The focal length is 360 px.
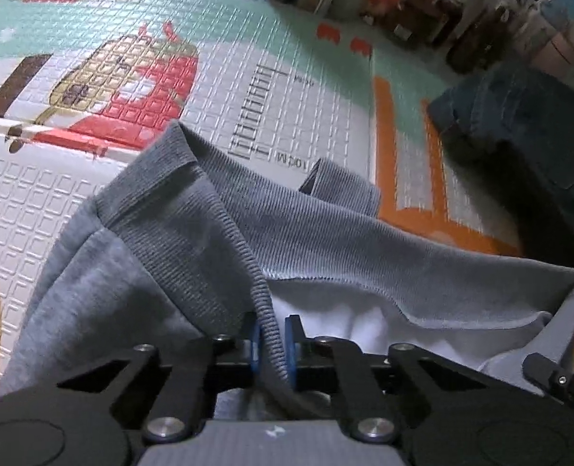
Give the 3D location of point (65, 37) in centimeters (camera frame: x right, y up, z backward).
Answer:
(-22.8, 20.3, -28.0)

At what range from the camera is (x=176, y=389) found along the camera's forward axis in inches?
2.72

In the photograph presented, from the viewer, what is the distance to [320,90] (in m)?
0.341

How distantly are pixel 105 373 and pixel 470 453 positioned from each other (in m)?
0.082

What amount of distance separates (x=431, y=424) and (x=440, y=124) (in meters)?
0.376

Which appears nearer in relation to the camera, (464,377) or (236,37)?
(464,377)

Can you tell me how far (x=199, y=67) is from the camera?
0.307 meters

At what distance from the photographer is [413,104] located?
0.386 meters

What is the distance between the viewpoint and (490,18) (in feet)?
1.485

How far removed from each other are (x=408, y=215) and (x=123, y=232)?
0.237 meters

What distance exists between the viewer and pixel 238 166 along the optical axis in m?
0.201

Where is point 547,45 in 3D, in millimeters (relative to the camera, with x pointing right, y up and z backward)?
(489, 344, -471)

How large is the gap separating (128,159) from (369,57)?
31.8 cm

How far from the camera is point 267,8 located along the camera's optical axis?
0.384 metres

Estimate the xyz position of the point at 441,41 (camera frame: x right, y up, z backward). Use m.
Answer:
(0.243, 0.296, -0.467)

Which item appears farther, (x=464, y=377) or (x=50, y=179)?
(x=50, y=179)

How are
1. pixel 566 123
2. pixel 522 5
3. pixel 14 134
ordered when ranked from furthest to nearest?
pixel 522 5
pixel 566 123
pixel 14 134

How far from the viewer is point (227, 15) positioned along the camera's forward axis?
35.6 cm

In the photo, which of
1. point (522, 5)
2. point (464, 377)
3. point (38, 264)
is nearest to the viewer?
point (464, 377)

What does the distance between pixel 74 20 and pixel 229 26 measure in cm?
17.9

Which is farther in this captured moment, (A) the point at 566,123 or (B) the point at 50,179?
(A) the point at 566,123

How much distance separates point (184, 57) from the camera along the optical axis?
12.11 inches

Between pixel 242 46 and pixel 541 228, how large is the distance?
1.283 ft
